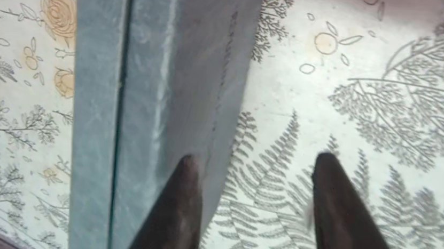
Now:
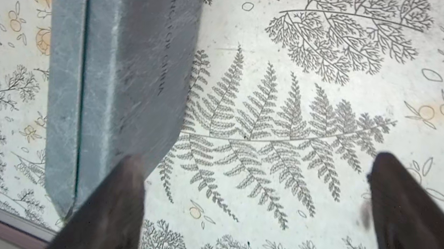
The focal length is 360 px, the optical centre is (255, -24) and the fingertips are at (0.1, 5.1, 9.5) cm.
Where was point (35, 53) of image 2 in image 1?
[54, 94]
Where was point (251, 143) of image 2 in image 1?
[304, 220]
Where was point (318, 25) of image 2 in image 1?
[398, 99]
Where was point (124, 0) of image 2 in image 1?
[168, 105]
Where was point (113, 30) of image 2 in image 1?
[153, 144]
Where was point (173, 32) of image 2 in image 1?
[221, 109]
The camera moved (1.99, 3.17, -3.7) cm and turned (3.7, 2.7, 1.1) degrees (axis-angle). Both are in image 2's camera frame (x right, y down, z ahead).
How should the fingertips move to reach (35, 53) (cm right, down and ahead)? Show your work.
Same point in image 1: (54, 94)
Lens distortion: small
Without the rotation = (54, 94) rotated by (-3.7, -2.7, -1.1) degrees = (28, 128)
Shift in y = 128 − 53 = 75 px
Pixels from centre = 128 − (-24) = 152 px
Depth = (focal length × move down − pixels from centre × move ahead) / shift = (360 × 3.17 − 152 × (-3.7)) / 75 = (1141.2 − (-562.4)) / 75 = 1703.6 / 75 = 22.7 cm
Right of the camera ≈ -13.9 cm
Down from the camera ≈ 4.6 cm
From the fingertips = (right, down, depth) − fingertips = (-13.9, 4.6, 22.7) − (0.1, 5.1, 9.5) = (-14.0, -0.5, 13.2) cm
Would closing now pinch that exact spot? no
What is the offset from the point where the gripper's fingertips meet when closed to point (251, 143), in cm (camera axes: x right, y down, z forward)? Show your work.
Same point in image 1: (304, 220)
Lens distortion: small
Without the rotation = (304, 220) rotated by (-3.7, -2.7, -1.1) degrees = (294, 253)
Shift in y = 253 − 143 = 110 px
Pixels from centre = 253 − (-24) = 277 px
Depth = (focal length × move down − pixels from centre × move ahead) / shift = (360 × 3.17 − 277 × (-3.7)) / 110 = (1141.2 − (-1024.9)) / 110 = 2166.1 / 110 = 19.7 cm
Right of the camera ≈ -0.2 cm
Down from the camera ≈ 8.5 cm
From the fingertips = (right, down, depth) − fingertips = (-0.2, 8.5, 19.7) − (0.1, 5.1, 9.5) = (-0.3, 3.4, 10.2) cm
Would closing now pinch that exact spot? no
